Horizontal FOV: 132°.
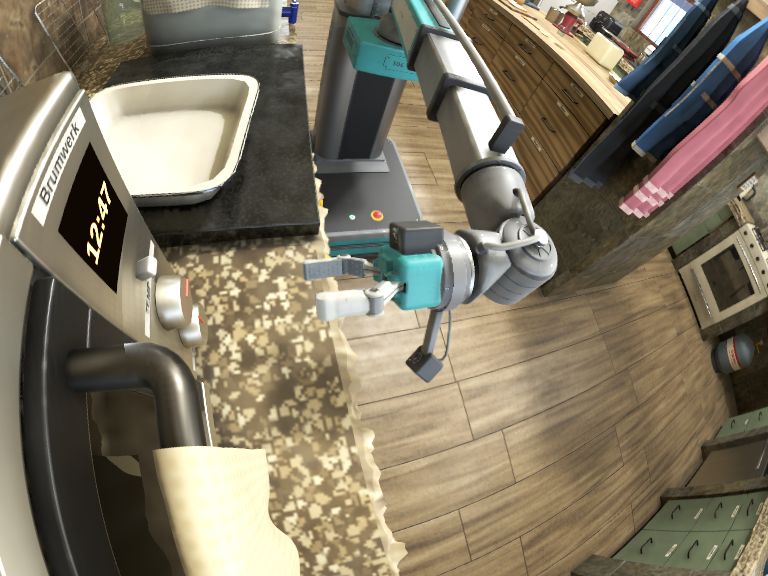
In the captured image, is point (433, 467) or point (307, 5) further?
point (307, 5)

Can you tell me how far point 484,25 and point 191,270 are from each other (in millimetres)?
2267

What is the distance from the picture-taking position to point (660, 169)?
0.738 metres

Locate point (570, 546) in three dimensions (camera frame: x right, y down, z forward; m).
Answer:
(0.901, 1.249, 1.088)

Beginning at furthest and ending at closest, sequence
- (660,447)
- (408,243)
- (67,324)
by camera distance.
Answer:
(660,447)
(408,243)
(67,324)

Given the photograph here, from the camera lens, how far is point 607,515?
3.901 ft

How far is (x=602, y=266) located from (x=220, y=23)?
5.709 ft

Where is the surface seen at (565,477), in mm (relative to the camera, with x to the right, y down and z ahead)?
(862, 900, 1244)

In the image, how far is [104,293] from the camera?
123 mm

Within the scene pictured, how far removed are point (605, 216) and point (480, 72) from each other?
1203 millimetres

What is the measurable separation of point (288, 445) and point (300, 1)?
4.249m

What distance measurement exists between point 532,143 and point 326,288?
1625 mm

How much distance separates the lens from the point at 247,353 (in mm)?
329

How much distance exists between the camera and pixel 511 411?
4.359 ft

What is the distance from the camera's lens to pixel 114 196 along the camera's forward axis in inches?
5.31

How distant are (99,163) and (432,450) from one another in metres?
1.315

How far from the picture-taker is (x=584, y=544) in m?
1.101

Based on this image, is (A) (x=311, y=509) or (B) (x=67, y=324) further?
(A) (x=311, y=509)

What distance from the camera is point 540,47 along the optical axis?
1287 mm

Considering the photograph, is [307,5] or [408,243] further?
[307,5]

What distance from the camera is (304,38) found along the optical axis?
2.263 m

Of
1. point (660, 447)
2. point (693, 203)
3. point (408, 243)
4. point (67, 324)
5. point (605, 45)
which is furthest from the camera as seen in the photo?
point (660, 447)

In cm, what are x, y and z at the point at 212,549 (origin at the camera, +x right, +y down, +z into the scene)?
(-4.9, 7.5, 6.6)
